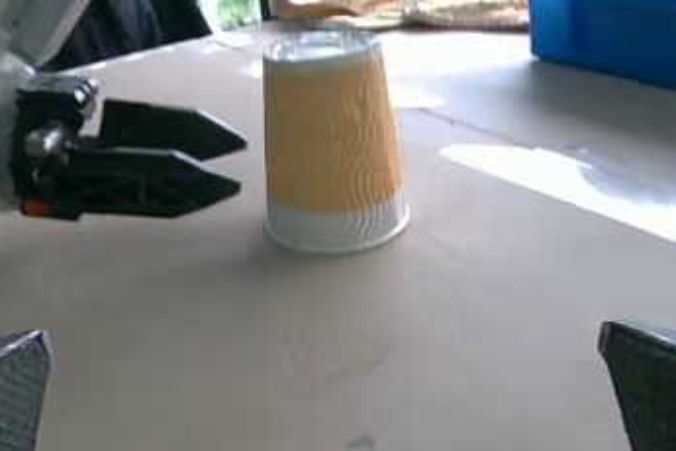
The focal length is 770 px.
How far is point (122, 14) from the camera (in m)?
1.21
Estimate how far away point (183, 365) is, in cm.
28.3
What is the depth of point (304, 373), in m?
0.27
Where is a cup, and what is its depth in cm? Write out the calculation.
Position in the image: (334, 159)
Opposite edges: (332, 29), (338, 251)
Size in the image = √((338 − 332)² + (251 − 29)²) = 222 px
True size ≈ 9.7 cm
Depth = focal length × true size / size in the image = 770 × 9.7 / 222 = 33.6 cm
